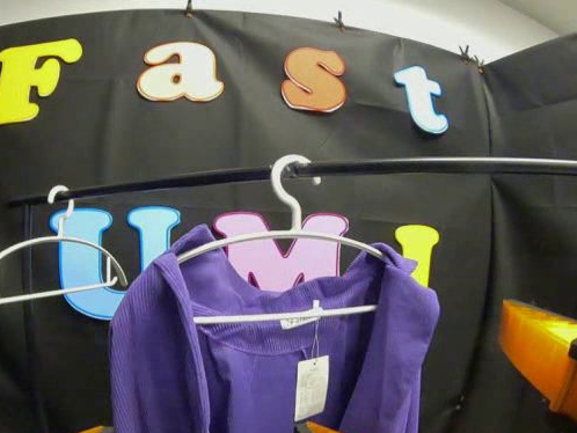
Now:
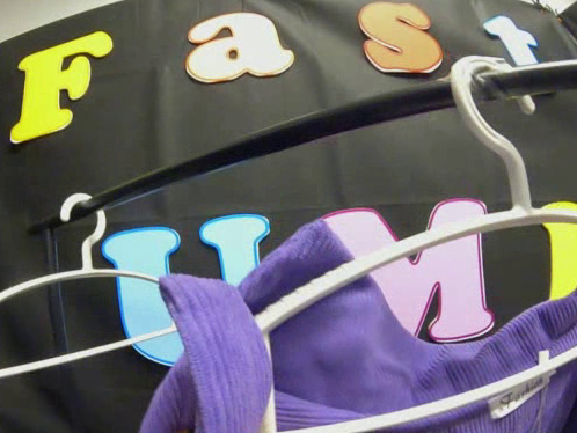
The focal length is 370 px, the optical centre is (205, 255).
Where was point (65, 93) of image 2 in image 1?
[35, 89]
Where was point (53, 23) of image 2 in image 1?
[34, 21]
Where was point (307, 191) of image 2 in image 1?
[213, 196]
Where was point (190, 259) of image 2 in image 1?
[118, 236]
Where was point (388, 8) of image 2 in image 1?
[313, 54]
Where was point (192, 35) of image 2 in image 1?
[148, 56]
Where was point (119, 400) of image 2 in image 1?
[52, 344]
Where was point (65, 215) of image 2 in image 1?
[50, 199]
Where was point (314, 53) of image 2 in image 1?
[240, 86]
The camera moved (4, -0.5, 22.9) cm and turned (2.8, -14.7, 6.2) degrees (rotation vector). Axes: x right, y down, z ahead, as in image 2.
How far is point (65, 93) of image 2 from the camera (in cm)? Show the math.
Match in image 1: (35, 89)
Lens distortion: too large to triangulate
Estimated depth ≈ 76.1 cm
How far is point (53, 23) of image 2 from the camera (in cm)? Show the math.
Match in image 1: (34, 21)
Lens distortion: too large to triangulate
Estimated depth ≈ 79.0 cm
